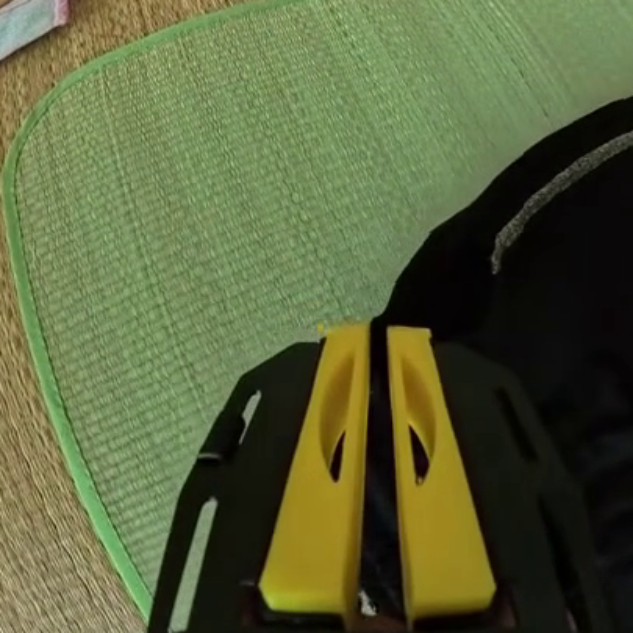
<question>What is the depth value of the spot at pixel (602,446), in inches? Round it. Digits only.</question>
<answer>10</answer>
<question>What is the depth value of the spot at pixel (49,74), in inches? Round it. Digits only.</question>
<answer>13</answer>
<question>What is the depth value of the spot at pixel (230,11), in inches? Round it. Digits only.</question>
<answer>14</answer>
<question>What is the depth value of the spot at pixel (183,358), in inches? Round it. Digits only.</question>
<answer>11</answer>
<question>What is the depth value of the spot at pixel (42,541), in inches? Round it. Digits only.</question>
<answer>10</answer>
